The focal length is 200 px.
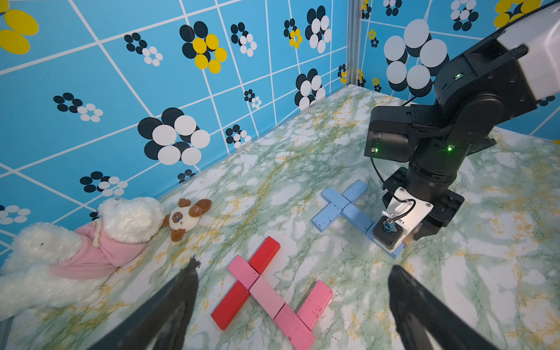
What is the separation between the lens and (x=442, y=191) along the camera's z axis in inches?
10.72

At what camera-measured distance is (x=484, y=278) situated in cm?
31.3

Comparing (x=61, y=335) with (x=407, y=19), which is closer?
(x=61, y=335)

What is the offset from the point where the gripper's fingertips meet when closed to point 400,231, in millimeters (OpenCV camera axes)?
(158, 39, 185)

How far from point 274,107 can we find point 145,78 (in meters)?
0.391

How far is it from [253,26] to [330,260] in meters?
0.596

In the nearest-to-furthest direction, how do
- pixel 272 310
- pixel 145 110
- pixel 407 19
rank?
pixel 272 310
pixel 145 110
pixel 407 19

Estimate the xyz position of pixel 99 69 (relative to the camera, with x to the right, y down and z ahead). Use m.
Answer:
(-0.389, -0.181, 0.400)

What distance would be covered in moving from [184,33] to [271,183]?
1.310 ft

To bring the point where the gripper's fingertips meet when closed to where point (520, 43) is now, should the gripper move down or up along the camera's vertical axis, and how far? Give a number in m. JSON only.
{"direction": "up", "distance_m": 0.154}

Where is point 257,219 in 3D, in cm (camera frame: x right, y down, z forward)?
(-7.4, 11.9, 45.5)

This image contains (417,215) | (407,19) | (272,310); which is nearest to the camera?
(417,215)

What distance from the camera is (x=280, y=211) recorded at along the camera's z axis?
0.458 metres

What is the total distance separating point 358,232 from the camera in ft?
1.304

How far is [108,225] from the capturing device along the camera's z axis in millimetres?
355

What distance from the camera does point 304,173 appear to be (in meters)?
0.530

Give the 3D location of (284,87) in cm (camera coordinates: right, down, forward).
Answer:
(-1.7, -26.6, 71.8)

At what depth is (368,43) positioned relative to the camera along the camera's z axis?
79.2 centimetres

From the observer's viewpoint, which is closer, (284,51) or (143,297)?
(143,297)

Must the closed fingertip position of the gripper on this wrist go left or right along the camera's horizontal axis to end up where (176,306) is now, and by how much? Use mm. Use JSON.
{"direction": "left", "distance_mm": 47}

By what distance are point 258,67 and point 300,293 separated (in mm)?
584

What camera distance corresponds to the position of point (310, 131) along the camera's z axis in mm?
658

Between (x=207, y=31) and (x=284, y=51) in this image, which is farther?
(x=284, y=51)

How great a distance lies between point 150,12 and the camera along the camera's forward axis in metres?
0.413

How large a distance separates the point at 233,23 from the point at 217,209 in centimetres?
46.0

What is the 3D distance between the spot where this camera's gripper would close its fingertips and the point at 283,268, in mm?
306

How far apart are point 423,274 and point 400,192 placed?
147 mm
